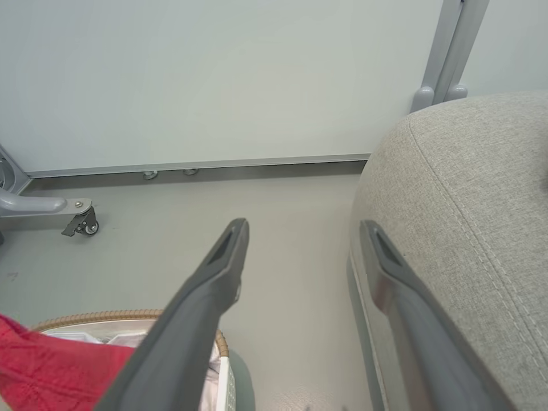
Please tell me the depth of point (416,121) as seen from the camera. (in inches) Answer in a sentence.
The distance from the camera to point (416,121) is 12 in.

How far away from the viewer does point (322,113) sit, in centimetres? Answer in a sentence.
From the viewpoint of this photo, point (322,113) is 59 cm away.

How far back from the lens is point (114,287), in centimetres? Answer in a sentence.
The depth of point (114,287) is 57 cm.

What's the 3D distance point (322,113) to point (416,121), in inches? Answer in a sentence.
The segment joining point (322,113) and point (416,121) has a length of 12 in.

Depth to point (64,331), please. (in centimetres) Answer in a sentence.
From the lens, point (64,331) is about 37 cm away.

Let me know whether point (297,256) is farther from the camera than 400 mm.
yes

